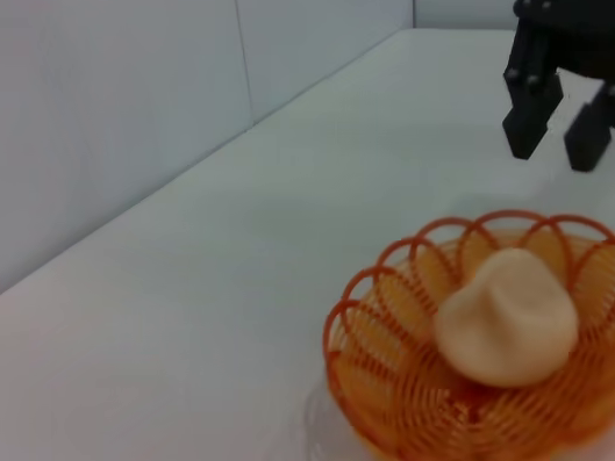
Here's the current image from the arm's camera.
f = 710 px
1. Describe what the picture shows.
A pale, rounded item sits in an orange woven-looking basket on a whitish surface, with dark gripper fingers at the upper right and a pale upright panel at the left.
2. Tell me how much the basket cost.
Can't tell from the photo.
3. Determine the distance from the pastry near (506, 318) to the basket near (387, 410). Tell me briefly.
~6.5 centimeters
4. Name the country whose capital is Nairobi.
Nairobi is the capital of Kenya.
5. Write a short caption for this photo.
A pale, dough-like item rests in an orange basket with a looped rim.
